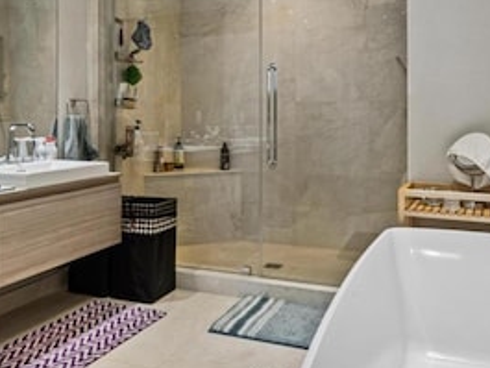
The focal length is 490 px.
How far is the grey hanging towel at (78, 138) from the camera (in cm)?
329.1
